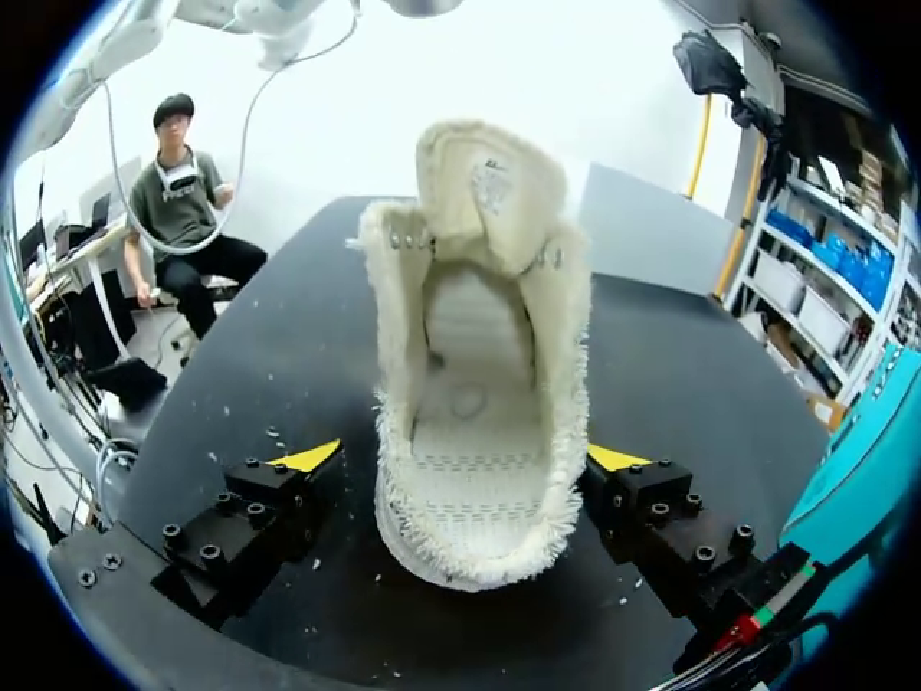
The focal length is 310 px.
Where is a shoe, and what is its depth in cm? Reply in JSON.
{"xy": [475, 431], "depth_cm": 14.2}
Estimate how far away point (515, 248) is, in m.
0.161
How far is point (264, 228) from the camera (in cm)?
135.7
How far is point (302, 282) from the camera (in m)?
0.260
